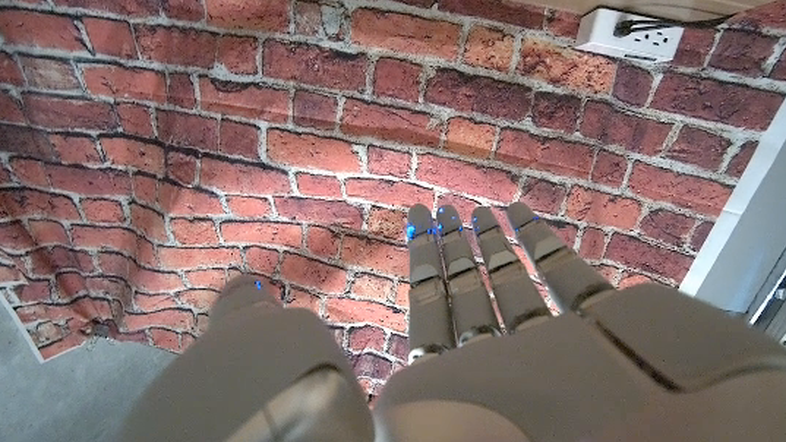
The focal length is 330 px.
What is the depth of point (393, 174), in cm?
62.7
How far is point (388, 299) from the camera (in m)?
0.730
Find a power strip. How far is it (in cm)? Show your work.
Position in the image: (649, 47)
Edge pixels: (581, 26), (677, 46)
Apparent size = √((677 − 581)² + (46 − 26)²) = 98 px
Actual size ≈ 15.1 cm
Depth = focal length × actual size ÷ apparent size = 330 × 15.1 ÷ 98 = 50.8 cm
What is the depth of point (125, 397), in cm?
131.8
